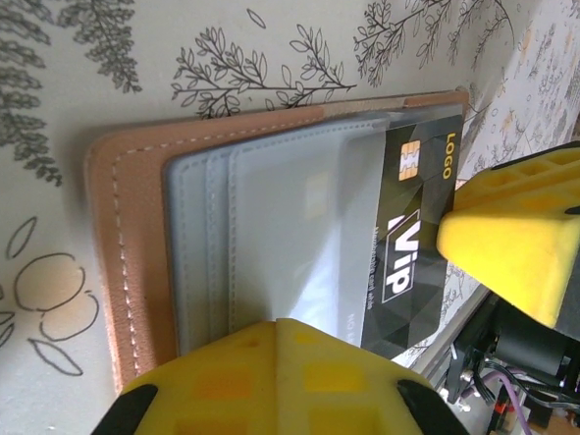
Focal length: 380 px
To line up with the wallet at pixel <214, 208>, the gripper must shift left.
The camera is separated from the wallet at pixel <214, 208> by 7.3 centimeters.
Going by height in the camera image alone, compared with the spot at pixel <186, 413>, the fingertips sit higher.
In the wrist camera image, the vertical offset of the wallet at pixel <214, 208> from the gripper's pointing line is 3.8 centimeters up.
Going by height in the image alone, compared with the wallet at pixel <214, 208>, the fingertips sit lower.
